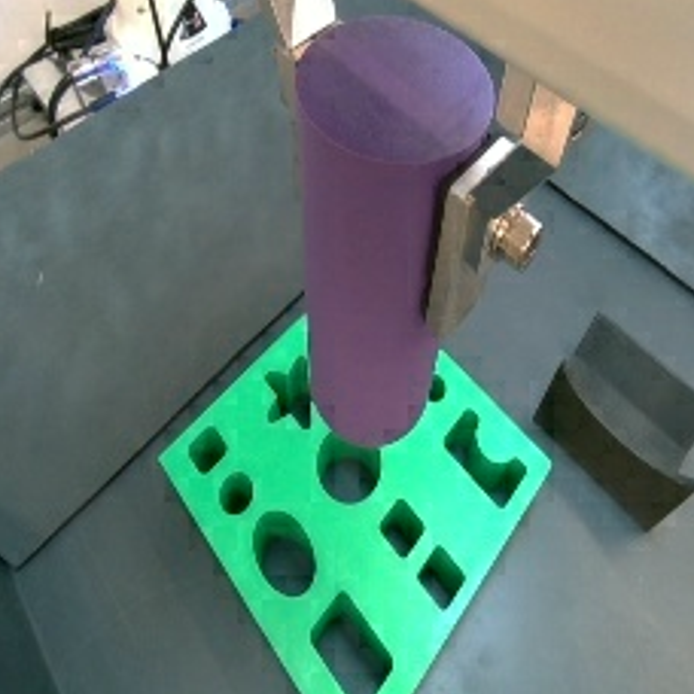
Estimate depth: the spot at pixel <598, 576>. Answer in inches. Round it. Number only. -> 15
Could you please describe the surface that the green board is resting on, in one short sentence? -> It is resting on a flat, dark grey surface.
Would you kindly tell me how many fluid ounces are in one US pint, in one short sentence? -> There are 16 US fluid ounces in one US pint.
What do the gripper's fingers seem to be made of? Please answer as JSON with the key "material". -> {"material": "metal"}
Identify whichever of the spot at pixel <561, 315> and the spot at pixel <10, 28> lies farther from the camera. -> spot at pixel <10, 28>
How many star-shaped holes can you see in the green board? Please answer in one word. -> One
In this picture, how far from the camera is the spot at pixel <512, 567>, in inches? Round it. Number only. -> 16
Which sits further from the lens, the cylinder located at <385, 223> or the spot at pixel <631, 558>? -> spot at pixel <631, 558>
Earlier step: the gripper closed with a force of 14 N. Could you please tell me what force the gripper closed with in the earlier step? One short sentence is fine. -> The gripper closed with a force of 14 N.
